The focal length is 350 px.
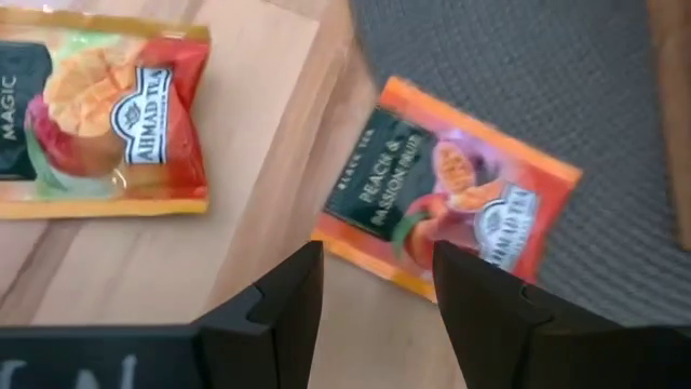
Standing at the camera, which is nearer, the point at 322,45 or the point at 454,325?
the point at 454,325

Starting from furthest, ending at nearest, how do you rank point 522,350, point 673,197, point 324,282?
point 673,197
point 324,282
point 522,350

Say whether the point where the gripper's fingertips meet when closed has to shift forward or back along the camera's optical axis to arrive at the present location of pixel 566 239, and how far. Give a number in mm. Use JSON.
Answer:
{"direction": "forward", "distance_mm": 20}

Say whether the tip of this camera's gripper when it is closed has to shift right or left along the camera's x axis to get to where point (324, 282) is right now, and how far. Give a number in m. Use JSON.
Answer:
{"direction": "left", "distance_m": 0.018}

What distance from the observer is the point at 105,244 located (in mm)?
106

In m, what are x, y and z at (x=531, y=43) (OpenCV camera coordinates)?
(0.076, -0.064, 0.143)

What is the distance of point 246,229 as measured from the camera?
114mm

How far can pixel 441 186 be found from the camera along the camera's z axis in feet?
0.40

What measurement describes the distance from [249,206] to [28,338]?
0.08 metres

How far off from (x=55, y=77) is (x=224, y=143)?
5.2cm

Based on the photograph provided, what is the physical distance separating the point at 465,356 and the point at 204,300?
77 millimetres

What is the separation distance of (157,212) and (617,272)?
16.3cm

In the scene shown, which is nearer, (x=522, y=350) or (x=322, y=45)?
(x=522, y=350)

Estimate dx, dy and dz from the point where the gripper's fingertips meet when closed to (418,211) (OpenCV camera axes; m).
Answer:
(0.014, -0.015, 0.009)

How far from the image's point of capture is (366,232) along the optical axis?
0.384 feet

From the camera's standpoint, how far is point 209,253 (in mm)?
111

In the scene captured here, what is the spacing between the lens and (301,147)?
12.2 centimetres

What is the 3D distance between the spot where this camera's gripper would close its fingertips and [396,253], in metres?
0.009

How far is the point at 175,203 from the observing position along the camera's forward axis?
0.10 m

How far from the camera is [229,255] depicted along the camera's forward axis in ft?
0.37

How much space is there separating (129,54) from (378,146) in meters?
0.09

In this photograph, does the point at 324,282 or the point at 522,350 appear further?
the point at 324,282

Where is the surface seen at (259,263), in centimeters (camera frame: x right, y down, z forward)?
(-2.9, 2.1, 11.3)

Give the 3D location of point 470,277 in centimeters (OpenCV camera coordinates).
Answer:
(2.8, 1.8, 8.0)

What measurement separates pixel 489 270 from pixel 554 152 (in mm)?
79

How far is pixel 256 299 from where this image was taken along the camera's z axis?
0.07m

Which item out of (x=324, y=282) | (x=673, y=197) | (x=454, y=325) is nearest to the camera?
(x=454, y=325)
